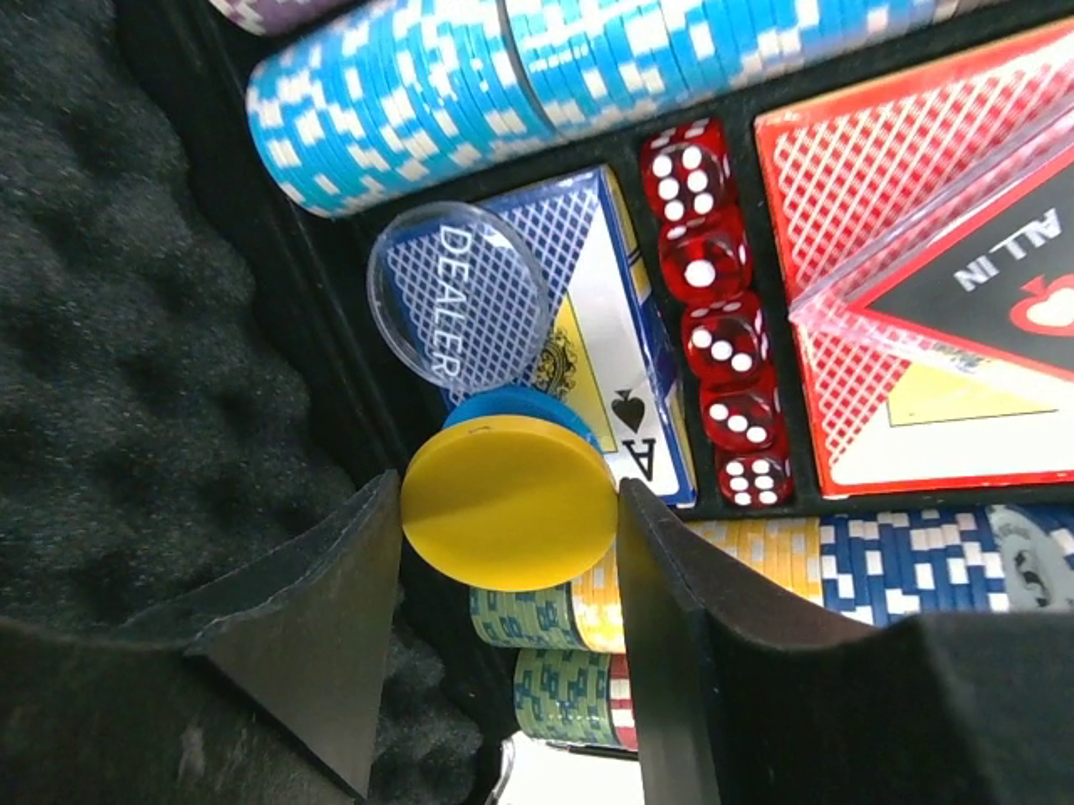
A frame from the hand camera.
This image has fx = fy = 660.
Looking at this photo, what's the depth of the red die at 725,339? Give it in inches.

6.0 inches

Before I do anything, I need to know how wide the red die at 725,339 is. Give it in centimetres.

1.8 centimetres

